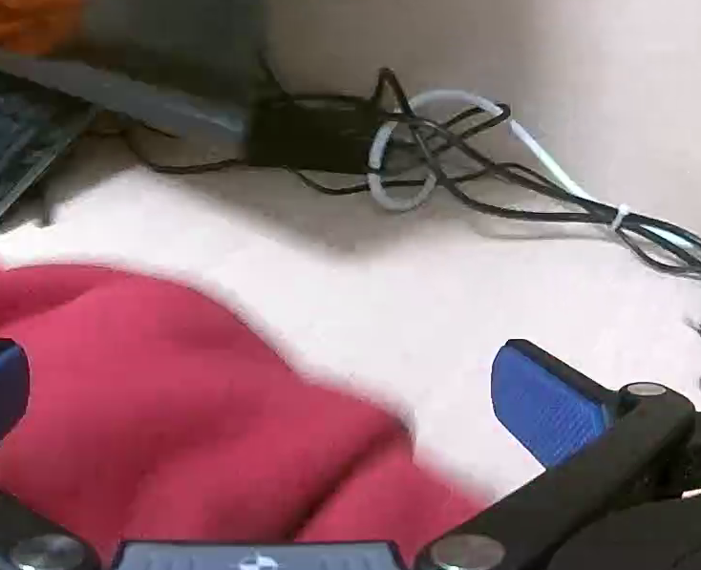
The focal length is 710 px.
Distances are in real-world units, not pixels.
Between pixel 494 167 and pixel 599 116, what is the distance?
0.293 ft

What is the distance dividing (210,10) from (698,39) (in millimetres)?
312

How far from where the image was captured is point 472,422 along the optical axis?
0.35 m

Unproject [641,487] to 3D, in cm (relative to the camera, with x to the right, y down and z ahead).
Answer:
(3.6, 2.6, 8.1)

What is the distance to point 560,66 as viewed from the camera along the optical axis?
47.7 cm

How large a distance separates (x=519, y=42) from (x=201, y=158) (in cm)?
26.7

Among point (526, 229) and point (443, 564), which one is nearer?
point (443, 564)

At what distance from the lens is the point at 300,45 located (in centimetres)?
59.2

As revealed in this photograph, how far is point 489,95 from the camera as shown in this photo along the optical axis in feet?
1.70

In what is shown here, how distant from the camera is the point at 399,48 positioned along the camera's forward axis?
540 millimetres

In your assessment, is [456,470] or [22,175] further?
[22,175]

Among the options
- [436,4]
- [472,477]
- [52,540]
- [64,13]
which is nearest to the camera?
[52,540]

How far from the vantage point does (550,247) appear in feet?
1.58

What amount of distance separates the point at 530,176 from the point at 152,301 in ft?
1.10

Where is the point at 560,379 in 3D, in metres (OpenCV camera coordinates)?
(0.036, 0.017, 0.118)

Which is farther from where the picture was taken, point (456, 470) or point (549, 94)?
point (549, 94)

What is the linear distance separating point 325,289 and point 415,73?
208 mm

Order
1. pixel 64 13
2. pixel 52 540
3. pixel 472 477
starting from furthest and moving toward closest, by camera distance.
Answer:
pixel 64 13, pixel 472 477, pixel 52 540

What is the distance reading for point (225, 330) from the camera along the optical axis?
268mm

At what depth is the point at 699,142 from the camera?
445mm

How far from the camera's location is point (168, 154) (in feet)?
1.87

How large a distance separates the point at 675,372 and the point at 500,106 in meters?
0.22

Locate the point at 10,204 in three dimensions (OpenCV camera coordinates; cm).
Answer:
(-24.1, -5.3, 46.7)
